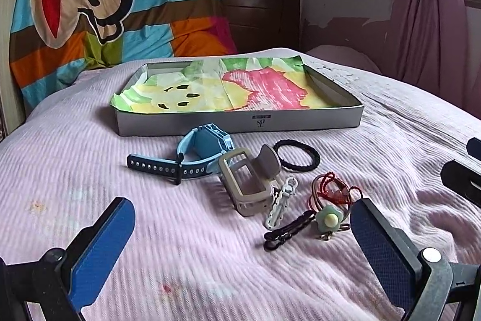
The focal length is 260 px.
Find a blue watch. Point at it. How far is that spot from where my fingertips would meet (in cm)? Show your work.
Where the fingertips would meet: pixel (242, 194), depth ~ 13.1 cm
Blue watch: pixel (208, 142), depth ~ 27.5 cm
Forward = object depth - fingertip depth = 27.5 - 13.1 = 14.4 cm
Right of the fingertips ~ -3.6 cm
Down from the fingertips ~ -1.8 cm
Total distance = sqrt(forward**2 + right**2 + down**2) = sqrt(14.4**2 + (-3.6)**2 + (-1.8)**2) = 15.0 cm
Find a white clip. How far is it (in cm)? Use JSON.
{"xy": [278, 208], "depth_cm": 23.3}
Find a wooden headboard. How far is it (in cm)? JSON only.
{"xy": [264, 19], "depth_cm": 175.9}
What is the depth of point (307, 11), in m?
1.818
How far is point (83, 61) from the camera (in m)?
1.089
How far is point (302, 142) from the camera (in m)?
0.319
